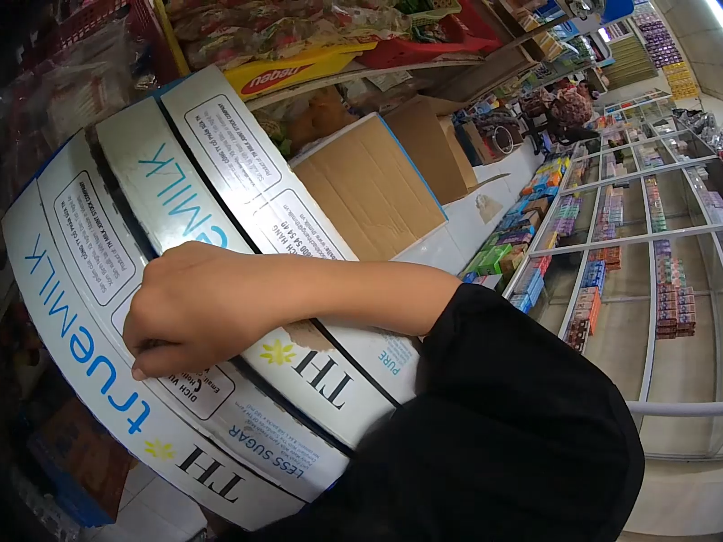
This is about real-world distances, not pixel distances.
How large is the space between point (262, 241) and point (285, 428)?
0.15 meters

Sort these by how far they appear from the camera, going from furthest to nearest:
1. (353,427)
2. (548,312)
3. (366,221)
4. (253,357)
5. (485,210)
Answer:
1. (485,210)
2. (548,312)
3. (366,221)
4. (353,427)
5. (253,357)

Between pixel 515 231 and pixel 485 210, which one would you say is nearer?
pixel 515 231

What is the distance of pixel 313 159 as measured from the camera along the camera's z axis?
21.97 inches

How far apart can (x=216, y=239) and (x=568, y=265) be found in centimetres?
215.0

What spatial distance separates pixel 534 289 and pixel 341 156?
116.5 centimetres

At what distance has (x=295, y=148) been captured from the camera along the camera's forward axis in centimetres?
65.8

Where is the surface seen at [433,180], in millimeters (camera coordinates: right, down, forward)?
(190, -243, 704)

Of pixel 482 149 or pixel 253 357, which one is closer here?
pixel 253 357

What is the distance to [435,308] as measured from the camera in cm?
24.0

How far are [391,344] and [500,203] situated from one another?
2.10 m

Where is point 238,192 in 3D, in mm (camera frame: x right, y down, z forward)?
(-98, -61, 200)

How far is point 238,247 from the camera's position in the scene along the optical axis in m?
0.20

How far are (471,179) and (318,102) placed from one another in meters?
0.65

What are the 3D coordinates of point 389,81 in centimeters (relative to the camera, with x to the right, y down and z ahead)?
(8.3, -65.4, 80.0)

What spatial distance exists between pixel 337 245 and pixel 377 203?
352mm

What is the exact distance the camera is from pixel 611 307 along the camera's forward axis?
103.7 cm

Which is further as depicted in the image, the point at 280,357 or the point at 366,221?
the point at 366,221

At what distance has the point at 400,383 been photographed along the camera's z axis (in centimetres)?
26.8

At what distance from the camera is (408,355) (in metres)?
0.27

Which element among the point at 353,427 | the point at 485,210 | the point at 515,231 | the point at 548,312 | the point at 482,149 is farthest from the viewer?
the point at 485,210

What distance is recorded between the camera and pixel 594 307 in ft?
2.67

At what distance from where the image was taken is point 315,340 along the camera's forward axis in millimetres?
229
